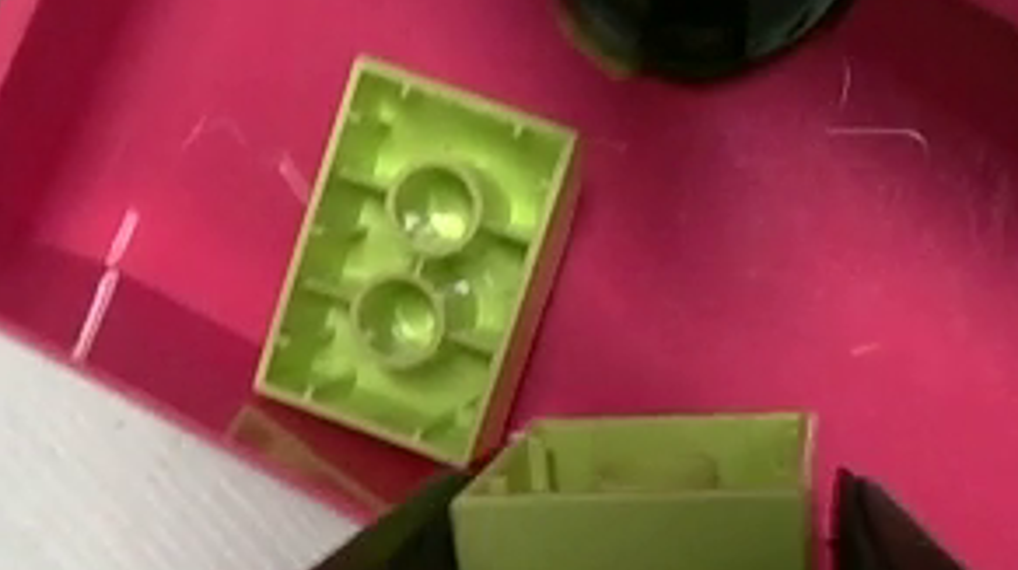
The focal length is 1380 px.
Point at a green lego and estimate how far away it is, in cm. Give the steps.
Position in the image: (439, 222)
Opposite edges: (367, 432), (477, 100)
Apparent size = √((477 - 367)² + (432 - 100)²) = 350 px
Real size ≈ 4.7 cm
Depth = focal length · real size / apparent size = 1380 · 4.7 / 350 = 18.5 cm
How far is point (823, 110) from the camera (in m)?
0.198
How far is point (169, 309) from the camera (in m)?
0.199
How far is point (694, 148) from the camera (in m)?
0.200
